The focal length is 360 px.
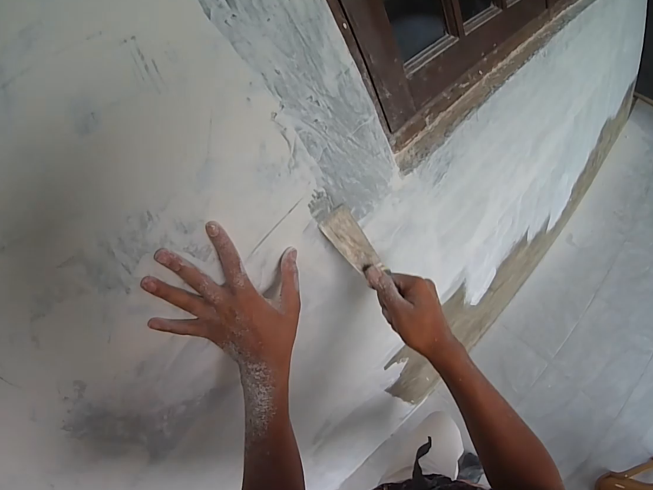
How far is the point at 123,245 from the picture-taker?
10.15 inches

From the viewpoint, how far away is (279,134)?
30.6 cm

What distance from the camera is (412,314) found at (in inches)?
15.42

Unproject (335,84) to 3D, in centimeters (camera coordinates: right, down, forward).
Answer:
(0.8, -15.0, 31.4)

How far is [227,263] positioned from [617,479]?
1461 mm

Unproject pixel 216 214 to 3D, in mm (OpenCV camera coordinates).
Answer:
(-96, -28, 307)

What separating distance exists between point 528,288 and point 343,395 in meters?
1.112

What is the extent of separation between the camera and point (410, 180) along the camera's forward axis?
45.9 centimetres

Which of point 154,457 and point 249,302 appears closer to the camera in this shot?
point 249,302

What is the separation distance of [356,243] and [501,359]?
1.237 meters

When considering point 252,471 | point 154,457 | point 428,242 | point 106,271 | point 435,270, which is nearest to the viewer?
point 106,271

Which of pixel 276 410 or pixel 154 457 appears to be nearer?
pixel 276 410

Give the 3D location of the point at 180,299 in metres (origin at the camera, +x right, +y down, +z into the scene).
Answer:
(-0.134, 0.047, 0.309)

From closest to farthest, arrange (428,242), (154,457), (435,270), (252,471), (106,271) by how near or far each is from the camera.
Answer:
(106,271) < (252,471) < (154,457) < (428,242) < (435,270)

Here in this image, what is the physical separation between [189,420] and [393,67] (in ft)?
1.707

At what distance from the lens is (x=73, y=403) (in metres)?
0.283

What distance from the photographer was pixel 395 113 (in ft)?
1.403

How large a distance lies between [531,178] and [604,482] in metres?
1.155

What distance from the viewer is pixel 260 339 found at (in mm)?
348

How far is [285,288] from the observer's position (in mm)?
369

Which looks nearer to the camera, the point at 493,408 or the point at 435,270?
the point at 493,408

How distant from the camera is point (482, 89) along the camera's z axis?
0.483 m

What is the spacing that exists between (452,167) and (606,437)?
4.294 feet
